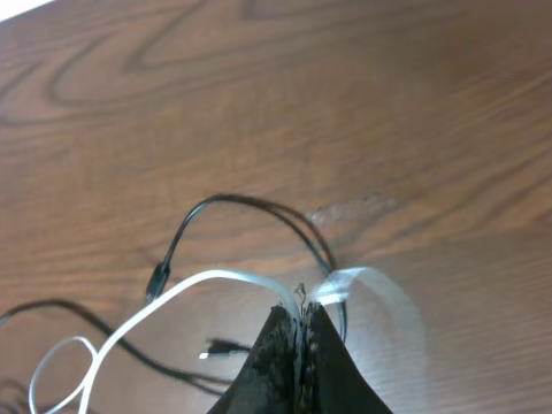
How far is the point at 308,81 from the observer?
34.8 cm

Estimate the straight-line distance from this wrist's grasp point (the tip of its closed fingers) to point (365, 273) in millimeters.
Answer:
246

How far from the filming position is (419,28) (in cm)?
32.5

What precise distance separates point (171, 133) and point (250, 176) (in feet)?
0.312

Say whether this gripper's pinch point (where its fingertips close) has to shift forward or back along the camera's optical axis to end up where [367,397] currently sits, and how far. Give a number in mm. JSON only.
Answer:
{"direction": "back", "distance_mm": 40}

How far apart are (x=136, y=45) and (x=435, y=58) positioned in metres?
0.299

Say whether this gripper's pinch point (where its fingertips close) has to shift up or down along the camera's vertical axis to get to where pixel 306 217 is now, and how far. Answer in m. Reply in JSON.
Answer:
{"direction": "up", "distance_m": 0.024}

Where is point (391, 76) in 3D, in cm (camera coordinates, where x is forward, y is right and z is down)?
(32.9, 10.4, -11.7)

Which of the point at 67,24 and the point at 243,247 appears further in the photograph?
the point at 67,24

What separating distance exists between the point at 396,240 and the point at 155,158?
249 mm

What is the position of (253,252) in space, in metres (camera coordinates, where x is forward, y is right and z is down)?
(0.355, -0.021, 0.043)

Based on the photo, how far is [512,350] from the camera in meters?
0.296

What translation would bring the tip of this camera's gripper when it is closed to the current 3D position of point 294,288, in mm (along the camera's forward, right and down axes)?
(249, 14, 40)

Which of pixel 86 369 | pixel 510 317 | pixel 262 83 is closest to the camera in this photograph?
pixel 510 317

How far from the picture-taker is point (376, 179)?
32.9cm

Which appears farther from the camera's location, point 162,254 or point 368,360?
point 162,254

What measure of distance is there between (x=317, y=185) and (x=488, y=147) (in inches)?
5.83

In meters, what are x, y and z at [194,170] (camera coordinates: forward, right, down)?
(0.373, -0.080, -0.036)

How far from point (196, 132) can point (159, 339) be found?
0.687 feet

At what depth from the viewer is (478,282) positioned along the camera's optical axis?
0.305m

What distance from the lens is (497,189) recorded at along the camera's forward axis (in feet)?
0.997

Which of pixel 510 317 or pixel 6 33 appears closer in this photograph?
pixel 510 317

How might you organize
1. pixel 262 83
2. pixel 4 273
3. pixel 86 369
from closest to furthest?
1. pixel 262 83
2. pixel 86 369
3. pixel 4 273

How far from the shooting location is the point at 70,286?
40.4 centimetres

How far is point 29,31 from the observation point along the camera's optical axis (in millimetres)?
431

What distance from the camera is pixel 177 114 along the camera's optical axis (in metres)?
0.381

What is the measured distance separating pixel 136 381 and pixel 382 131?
34.2 centimetres
